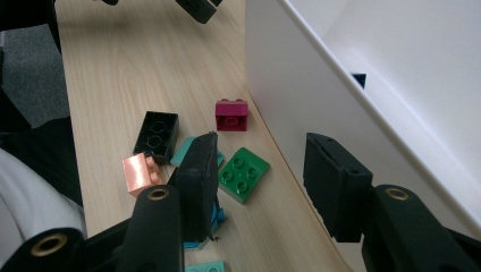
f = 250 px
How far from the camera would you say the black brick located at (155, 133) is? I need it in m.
0.238
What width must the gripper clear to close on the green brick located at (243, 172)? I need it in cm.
3.3
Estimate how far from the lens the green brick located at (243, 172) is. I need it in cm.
22.0
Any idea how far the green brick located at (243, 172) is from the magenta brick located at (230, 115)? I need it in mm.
56
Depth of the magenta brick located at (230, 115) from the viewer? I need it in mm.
236
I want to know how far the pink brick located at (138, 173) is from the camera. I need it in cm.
20.5
